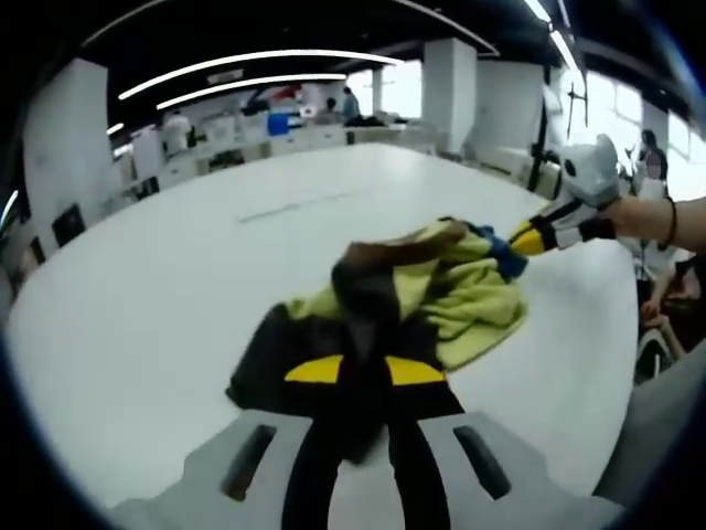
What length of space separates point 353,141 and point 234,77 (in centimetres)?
426.6

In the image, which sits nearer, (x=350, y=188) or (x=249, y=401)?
(x=249, y=401)

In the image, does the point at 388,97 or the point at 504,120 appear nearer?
the point at 504,120

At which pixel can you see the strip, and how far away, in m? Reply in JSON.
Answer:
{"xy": [298, 205], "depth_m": 0.420}

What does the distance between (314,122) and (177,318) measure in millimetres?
4845

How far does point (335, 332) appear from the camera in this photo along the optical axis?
0.460 feet

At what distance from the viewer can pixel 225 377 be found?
5.78 inches

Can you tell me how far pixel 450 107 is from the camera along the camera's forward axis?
3258mm

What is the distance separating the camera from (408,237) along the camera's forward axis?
22.2cm

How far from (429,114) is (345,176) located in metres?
4.305

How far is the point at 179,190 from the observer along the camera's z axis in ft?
2.041

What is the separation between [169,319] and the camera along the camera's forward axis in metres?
0.188

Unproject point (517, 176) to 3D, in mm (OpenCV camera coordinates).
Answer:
(1458, -776, 1734)

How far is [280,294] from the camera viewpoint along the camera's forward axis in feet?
0.753

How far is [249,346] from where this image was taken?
0.141 meters

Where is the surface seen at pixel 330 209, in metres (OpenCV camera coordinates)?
(-0.055, -0.088, 0.404)

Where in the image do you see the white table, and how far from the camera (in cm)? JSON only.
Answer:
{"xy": [166, 287], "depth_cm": 22.9}

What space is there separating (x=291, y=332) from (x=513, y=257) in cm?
25.0

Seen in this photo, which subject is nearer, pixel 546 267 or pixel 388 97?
pixel 546 267
